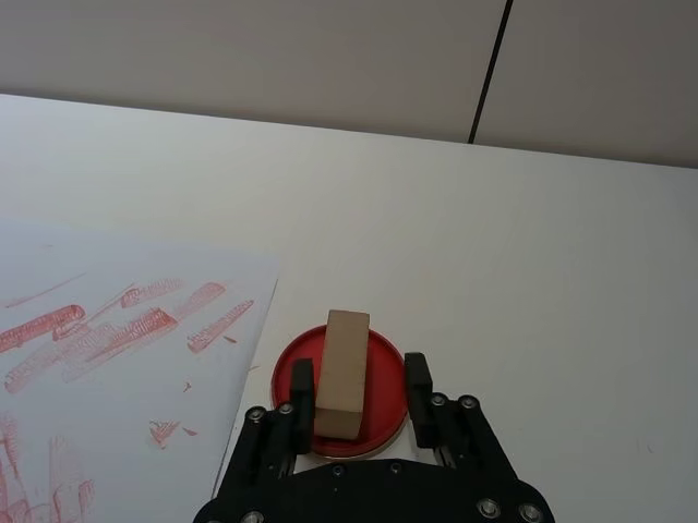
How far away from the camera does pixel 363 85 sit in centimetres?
38.2

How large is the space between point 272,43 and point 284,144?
0.295 ft

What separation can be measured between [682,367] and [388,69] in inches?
12.00

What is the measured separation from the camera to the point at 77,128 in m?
0.363

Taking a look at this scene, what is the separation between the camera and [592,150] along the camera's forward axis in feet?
1.293

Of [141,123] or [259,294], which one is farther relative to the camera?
[141,123]

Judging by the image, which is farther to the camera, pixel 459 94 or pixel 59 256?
pixel 459 94

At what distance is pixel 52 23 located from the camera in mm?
378

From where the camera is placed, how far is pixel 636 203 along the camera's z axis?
33.8 centimetres

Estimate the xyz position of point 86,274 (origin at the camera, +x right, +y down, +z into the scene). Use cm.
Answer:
(-16.8, 0.8, 26.9)

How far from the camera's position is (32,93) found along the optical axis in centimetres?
42.8

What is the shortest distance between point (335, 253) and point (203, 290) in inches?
3.45

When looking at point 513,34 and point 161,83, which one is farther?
point 161,83

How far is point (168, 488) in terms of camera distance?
0.628 feet

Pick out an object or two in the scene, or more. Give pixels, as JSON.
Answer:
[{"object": "stamp", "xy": [340, 361]}]

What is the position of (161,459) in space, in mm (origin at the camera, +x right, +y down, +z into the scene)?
(-89, 93, 199)

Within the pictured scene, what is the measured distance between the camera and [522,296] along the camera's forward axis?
276 mm

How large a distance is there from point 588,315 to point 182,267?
0.856ft
